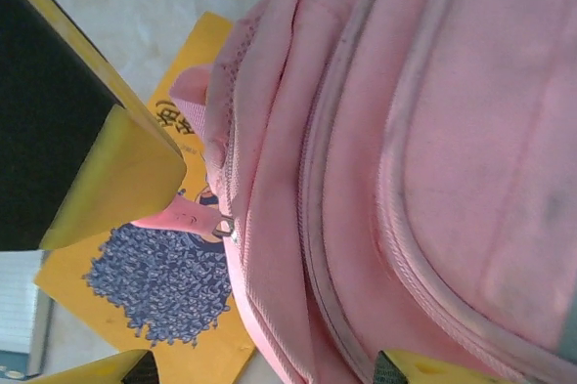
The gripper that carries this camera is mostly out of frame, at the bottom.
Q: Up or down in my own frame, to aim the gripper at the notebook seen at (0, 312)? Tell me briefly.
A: Shift down.
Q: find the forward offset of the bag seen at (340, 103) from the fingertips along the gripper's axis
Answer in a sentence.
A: Measured along the approach axis, the fingertips are short of the bag seen at (340, 103) by 7.0 centimeters.
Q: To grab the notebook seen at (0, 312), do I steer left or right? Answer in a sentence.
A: In the photo, the notebook seen at (0, 312) is found to the left of the gripper.
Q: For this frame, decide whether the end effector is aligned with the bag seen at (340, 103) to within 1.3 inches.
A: no
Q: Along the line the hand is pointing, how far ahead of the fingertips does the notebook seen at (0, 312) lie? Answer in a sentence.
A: The axial distance from the jaws to the notebook seen at (0, 312) is 13.3 centimeters.
